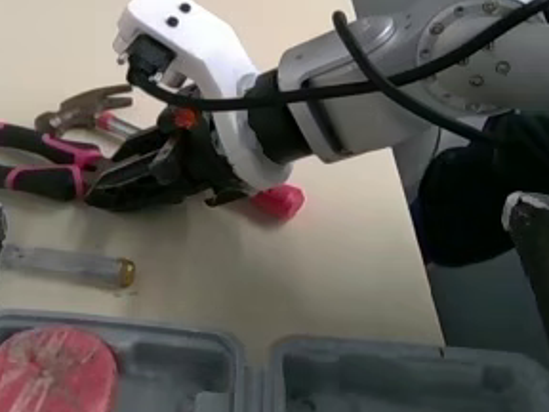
Between the spot at pixel <326, 222> and the spot at pixel <250, 348>, what's closest to the camera?
=> The spot at pixel <250, 348>.
How far is the spot at pixel <347, 302> from where the picture was taken? In inches, please.
=> 14.5 inches.
Which is at less depth: the spot at pixel <296, 212> or the spot at pixel <134, 115>?
=> The spot at pixel <296, 212>.
distance from camera to the spot at pixel <27, 382>? In inches, please.
=> 11.7 inches.
